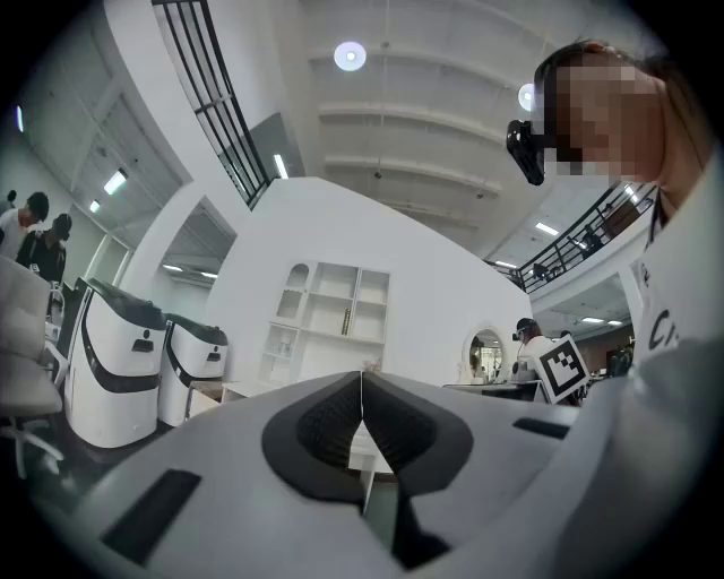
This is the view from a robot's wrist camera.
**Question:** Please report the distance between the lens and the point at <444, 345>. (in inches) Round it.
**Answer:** Around 60in.

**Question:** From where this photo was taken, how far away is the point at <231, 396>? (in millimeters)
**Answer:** Its depth is about 883mm.

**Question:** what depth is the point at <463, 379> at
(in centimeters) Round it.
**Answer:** Roughly 138cm from the viewpoint.

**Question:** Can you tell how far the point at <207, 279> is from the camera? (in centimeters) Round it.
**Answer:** 433cm from the camera.

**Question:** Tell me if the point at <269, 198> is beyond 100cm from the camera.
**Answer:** Yes

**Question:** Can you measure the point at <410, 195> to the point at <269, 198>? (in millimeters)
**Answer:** They're about 4251mm apart.

